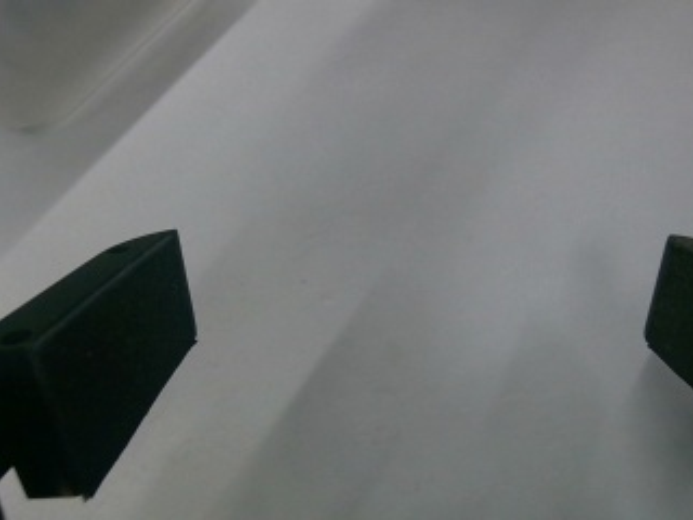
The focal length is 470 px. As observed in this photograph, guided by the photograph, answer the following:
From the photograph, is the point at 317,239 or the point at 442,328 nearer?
the point at 442,328

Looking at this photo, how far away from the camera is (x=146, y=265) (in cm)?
8.2

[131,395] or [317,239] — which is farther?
[317,239]

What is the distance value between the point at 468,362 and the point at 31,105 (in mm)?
202

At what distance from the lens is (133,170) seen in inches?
7.37

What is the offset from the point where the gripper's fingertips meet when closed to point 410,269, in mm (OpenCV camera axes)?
(-1, 1, 25)

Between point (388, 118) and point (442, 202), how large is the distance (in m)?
0.04

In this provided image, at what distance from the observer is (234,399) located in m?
0.14

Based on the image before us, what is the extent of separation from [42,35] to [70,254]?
85mm

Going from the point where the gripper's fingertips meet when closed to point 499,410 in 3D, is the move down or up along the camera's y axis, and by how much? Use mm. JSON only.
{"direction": "down", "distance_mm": 35}

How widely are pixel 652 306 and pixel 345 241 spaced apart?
0.09 meters

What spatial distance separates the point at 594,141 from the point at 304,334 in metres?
0.10

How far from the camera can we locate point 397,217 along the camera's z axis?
0.470 feet

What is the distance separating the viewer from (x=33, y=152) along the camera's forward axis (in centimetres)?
21.0

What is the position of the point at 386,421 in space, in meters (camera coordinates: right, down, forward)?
(0.010, 0.041, 0.119)

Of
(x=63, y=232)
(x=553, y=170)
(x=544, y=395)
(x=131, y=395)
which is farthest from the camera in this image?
(x=63, y=232)

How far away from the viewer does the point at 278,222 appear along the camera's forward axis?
0.16m

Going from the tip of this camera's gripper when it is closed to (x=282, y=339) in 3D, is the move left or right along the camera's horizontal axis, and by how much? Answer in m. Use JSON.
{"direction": "left", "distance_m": 0.038}

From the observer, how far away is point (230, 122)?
0.18m

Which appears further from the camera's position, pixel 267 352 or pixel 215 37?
pixel 215 37

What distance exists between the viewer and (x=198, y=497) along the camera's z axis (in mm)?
126

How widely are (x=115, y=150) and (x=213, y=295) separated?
0.09 metres

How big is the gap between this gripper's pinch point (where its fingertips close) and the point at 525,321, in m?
0.03

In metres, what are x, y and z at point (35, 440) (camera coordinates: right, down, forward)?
(-0.040, 0.024, 0.065)

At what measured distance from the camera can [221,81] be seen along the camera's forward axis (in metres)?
0.20

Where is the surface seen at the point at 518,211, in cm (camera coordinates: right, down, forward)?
(5.0, -1.4, 13.2)

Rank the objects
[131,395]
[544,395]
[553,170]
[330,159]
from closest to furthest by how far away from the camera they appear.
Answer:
[131,395] → [544,395] → [553,170] → [330,159]
